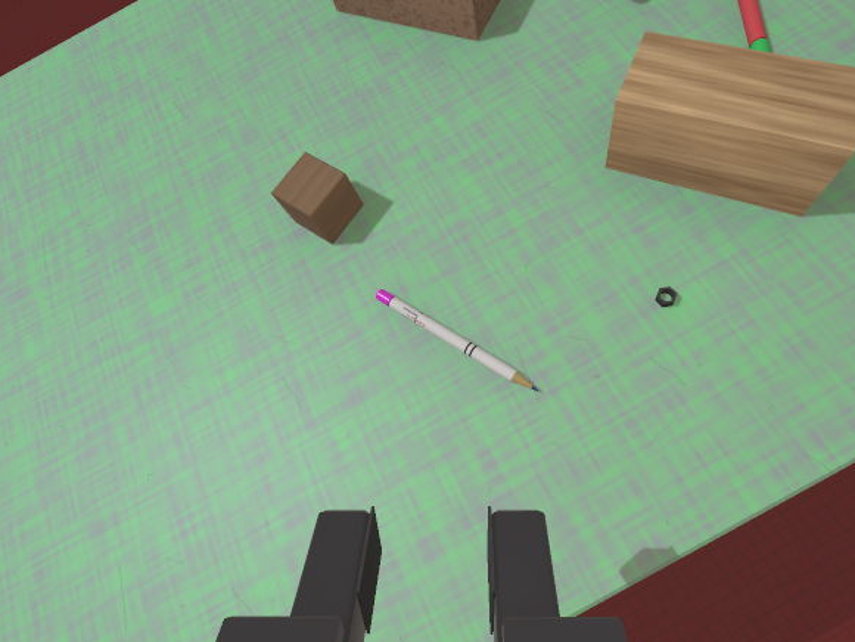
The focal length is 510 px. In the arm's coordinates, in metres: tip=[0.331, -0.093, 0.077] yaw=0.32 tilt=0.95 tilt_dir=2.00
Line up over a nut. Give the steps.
Nut: pixel (665, 291)
Where the gripper would land, going straight down: (490, 524)
Offset right in the image ≈ 0.101 m
Offset up in the image ≈ 0.123 m
Image right, in the arm's axes = (cos(yaw), sin(yaw)) = (cos(0.32), sin(0.32)) = (0.949, 0.315)
Image up, in the arm's axes = (-sin(yaw), cos(yaw)) = (-0.315, 0.949)
Move = offset right × image right + offset up × image up = 0.101 × (0.949, 0.315) + 0.123 × (-0.315, 0.949) = (0.057, 0.149) m
Target = tip + move = (0.331, -0.093) + (0.057, 0.149) = (0.388, 0.056) m
Length of the move = √(0.057² + 0.149²) = 0.160 m
Lined up before the move (within 0.02 m)? 0.160 ≥ 0.02, so no
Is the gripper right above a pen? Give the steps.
Pen: pixel (453, 338)
Where the gripper would land, going straight down: (490, 524)
Offset right in the image ≈ -0.018 m
Offset up in the image ≈ 0.101 m
Image right, in the arm's axes = (cos(yaw), sin(yaw)) = (cos(0.32), sin(0.32)) = (0.949, 0.315)
Image up, in the arm's axes = (-sin(yaw), cos(yaw)) = (-0.315, 0.949)
Move = offset right × image right + offset up × image up = -0.018 × (0.949, 0.315) + 0.101 × (-0.315, 0.949) = (-0.049, 0.090) m
Target = tip + move = (0.331, -0.093) + (-0.049, 0.090) = (0.282, -0.003) m
Length of the move = √((-0.049)² + 0.090²) = 0.102 m
Lined up (within 0.02 m)? 0.102 ≥ 0.02, so no
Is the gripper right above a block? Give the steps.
Block: pixel (737, 121)
Where the gripper would land, going straight down: (490, 524)
Offset right in the image ≈ 0.131 m
Offset up in the image ≈ 0.186 m
Image right, in the arm's axes = (cos(yaw), sin(yaw)) = (cos(0.32), sin(0.32)) = (0.949, 0.315)
Image up, in the arm's axes = (-sin(yaw), cos(yaw)) = (-0.315, 0.949)
Move = offset right × image right + offset up × image up = 0.131 × (0.949, 0.315) + 0.186 × (-0.315, 0.949) = (0.066, 0.218) m
Target = tip + move = (0.331, -0.093) + (0.066, 0.218) = (0.397, 0.125) m
Length of the move = √(0.066² + 0.218²) = 0.228 m
Lined up (within 0.02 m)? 0.228 ≥ 0.02, so no
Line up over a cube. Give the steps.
Cube: pixel (319, 197)
Where the gripper would land, going straight down: (490, 524)
Offset right in the image ≈ -0.094 m
Offset up in the image ≈ 0.185 m
Image right, in the arm's axes = (cos(yaw), sin(yaw)) = (cos(0.32), sin(0.32)) = (0.949, 0.315)
Image up, in the arm's axes = (-sin(yaw), cos(yaw)) = (-0.315, 0.949)
Move = offset right × image right + offset up × image up = -0.094 × (0.949, 0.315) + 0.185 × (-0.315, 0.949) = (-0.147, 0.146) m
Target = tip + move = (0.331, -0.093) + (-0.147, 0.146) = (0.184, 0.053) m
Length of the move = √((-0.147)² + 0.146²) = 0.207 m
Lined up before the move (within 0.02 m)? 0.207 ≥ 0.02, so no
